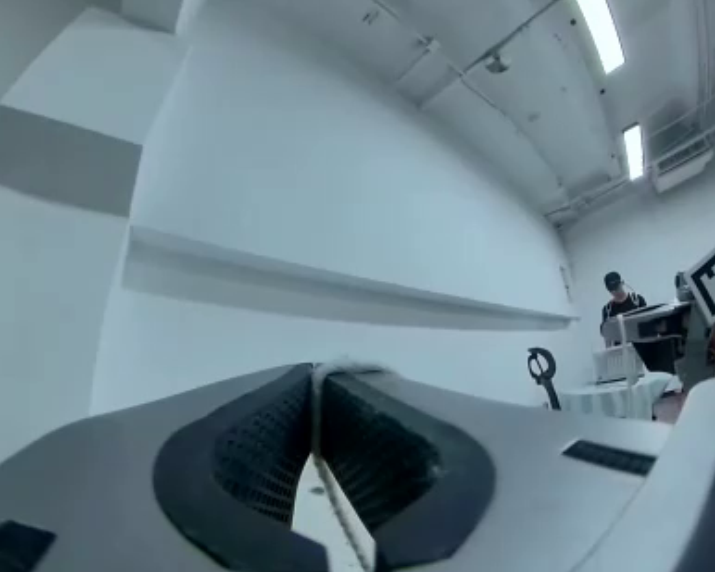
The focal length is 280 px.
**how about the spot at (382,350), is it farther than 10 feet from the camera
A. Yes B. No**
B. No

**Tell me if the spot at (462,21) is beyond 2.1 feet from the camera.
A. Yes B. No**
A. Yes

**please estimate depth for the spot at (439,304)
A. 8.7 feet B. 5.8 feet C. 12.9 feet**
B. 5.8 feet

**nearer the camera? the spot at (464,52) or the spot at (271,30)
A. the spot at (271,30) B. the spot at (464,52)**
A. the spot at (271,30)

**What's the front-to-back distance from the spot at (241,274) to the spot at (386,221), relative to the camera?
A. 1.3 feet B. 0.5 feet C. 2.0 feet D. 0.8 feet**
A. 1.3 feet

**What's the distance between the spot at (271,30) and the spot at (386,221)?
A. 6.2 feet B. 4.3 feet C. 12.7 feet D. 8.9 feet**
B. 4.3 feet

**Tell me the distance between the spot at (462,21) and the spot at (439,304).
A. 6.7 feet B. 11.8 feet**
A. 6.7 feet

